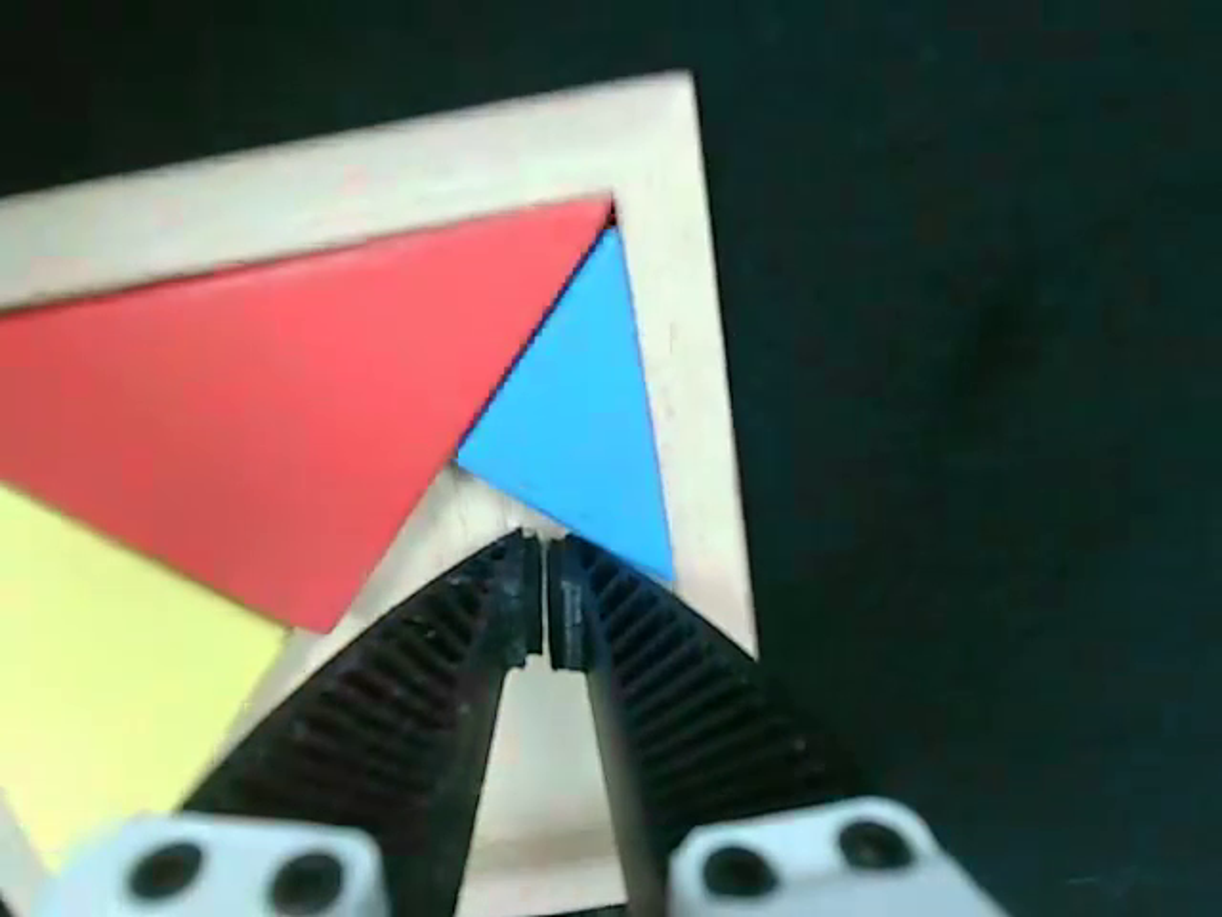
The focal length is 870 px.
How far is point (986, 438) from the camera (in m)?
0.132
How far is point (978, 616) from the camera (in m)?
0.145
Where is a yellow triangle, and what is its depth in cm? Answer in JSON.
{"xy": [128, 667], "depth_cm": 12.4}
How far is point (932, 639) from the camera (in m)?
0.146
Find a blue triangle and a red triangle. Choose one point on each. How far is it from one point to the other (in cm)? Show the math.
Blue triangle: pixel (562, 440), depth: about 11.9 cm
Red triangle: pixel (249, 421), depth: about 11.3 cm
Offset across the image: about 4.0 cm
Depth offset = 11.9 - 11.3 = 0.6 cm
Total distance = sqrt(offset across the image^2 + depth offset^2) = sqrt(4.0^2 + 0.6^2) = 4.0 cm
